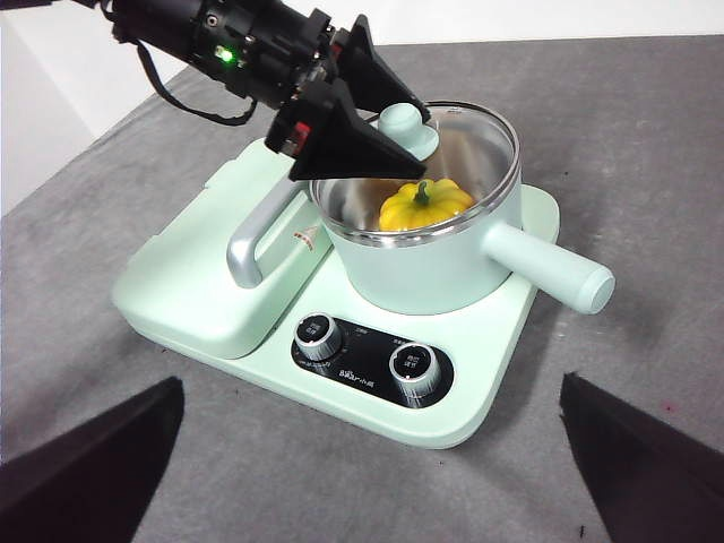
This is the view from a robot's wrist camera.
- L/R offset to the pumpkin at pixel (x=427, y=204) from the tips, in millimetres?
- Should be 44 millimetres to the right.
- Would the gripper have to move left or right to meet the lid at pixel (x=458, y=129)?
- I'd say right.
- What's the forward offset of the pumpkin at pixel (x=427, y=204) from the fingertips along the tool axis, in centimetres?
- Around 29 centimetres forward.
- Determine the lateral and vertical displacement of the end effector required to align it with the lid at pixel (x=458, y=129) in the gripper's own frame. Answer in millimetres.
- The gripper should go 69 millimetres to the right and 30 millimetres up.
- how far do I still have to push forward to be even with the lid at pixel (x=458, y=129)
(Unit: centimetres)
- Roughly 31 centimetres.
